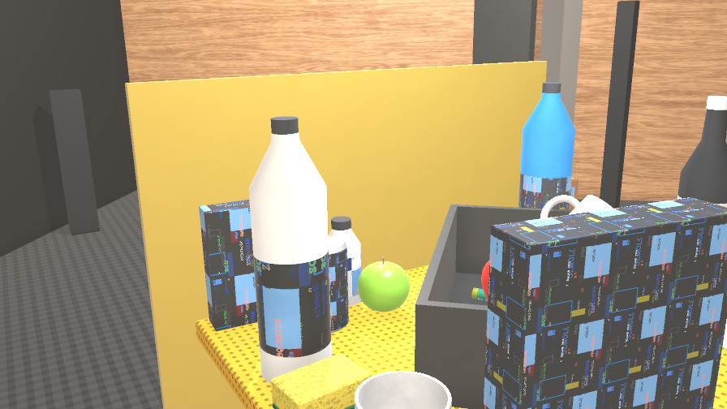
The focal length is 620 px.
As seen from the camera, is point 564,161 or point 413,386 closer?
point 413,386

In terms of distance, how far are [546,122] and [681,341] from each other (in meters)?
0.595

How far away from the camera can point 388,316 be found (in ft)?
2.986

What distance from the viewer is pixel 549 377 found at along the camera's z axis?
462 mm

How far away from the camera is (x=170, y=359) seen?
119.7 cm

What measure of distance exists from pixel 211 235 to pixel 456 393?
37.9 cm

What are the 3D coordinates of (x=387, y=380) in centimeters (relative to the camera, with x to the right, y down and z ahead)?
(2.2, 16.1, 56.9)

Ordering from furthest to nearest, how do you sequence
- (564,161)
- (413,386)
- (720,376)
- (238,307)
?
(564,161) > (238,307) > (720,376) > (413,386)

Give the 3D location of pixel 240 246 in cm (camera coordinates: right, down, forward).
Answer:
(-16.9, 5.8, 85.7)

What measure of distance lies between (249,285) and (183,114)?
1.274 ft

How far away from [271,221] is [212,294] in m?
0.236

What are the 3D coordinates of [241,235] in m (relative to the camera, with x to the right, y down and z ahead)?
(-0.168, 0.043, 0.854)

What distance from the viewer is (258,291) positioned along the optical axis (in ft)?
2.362

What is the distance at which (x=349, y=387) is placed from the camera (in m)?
0.674

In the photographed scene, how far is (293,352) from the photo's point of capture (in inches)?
28.29

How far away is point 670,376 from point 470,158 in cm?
98.1

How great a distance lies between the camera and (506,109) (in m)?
1.481

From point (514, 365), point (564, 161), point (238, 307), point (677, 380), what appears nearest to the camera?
point (514, 365)

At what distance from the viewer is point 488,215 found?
1.019 meters

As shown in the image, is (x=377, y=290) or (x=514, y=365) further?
(x=377, y=290)

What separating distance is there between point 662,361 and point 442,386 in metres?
0.180

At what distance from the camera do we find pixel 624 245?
1.495 feet

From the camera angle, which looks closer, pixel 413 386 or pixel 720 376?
pixel 413 386
